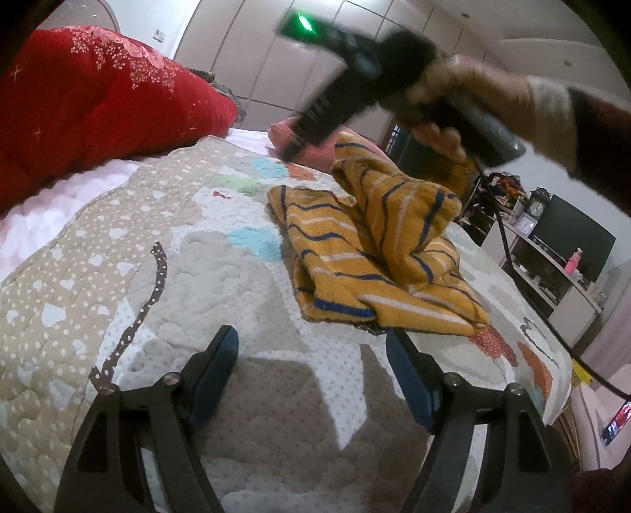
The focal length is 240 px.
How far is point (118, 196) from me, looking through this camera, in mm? Approximately 185 mm.
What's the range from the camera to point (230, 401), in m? Depth: 0.085 m.
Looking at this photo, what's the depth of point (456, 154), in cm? Estimated at 15.7 cm.
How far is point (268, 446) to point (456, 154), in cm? Roughly 22.6 cm in a straight line.
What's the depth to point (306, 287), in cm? 17.1 cm or so.
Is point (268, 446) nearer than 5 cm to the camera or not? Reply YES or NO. NO
